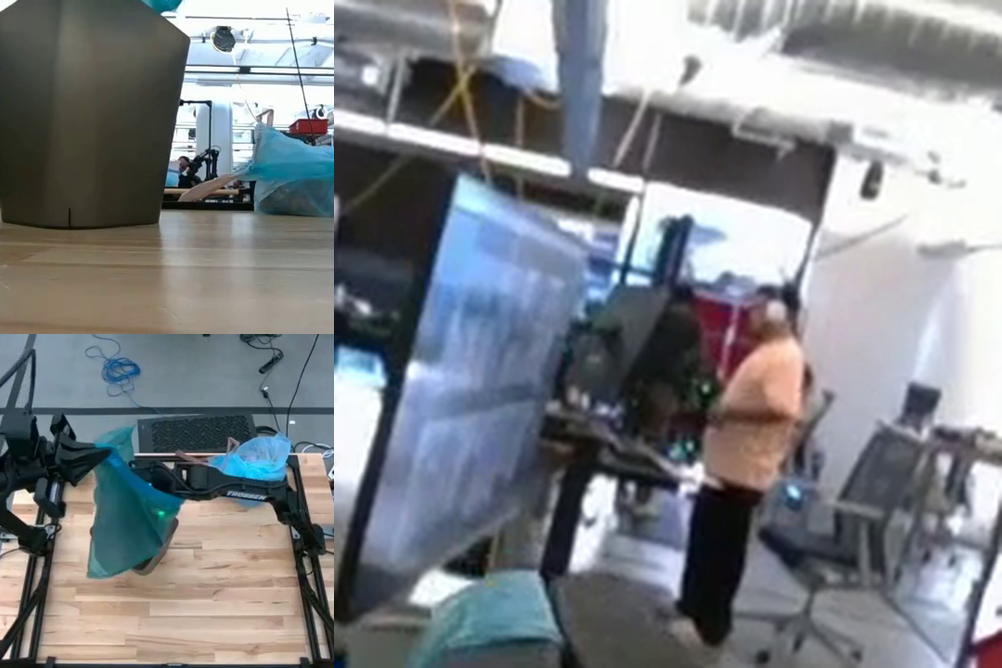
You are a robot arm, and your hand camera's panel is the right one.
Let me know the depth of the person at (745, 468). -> ~4.00 m
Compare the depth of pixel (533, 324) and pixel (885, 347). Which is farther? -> Pixel (885, 347)
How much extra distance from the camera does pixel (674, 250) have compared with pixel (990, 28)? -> ~0.80 m
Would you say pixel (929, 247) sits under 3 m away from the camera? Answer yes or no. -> No
